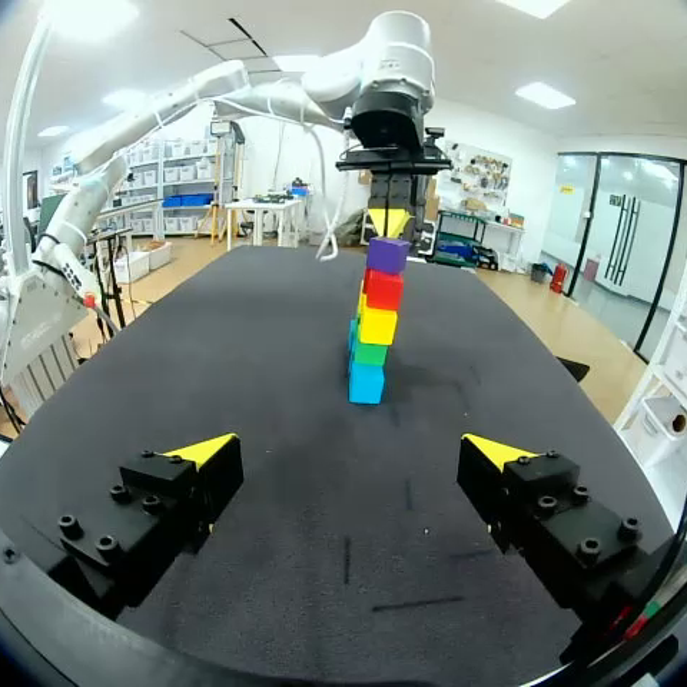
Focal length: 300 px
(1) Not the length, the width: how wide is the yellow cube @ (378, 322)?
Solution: 1.3 in.
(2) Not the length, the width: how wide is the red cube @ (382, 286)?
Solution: 1.3 in.
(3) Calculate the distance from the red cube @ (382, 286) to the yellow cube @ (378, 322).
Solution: 1.3 in.
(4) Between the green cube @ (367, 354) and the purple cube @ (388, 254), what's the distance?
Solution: 3.8 in.
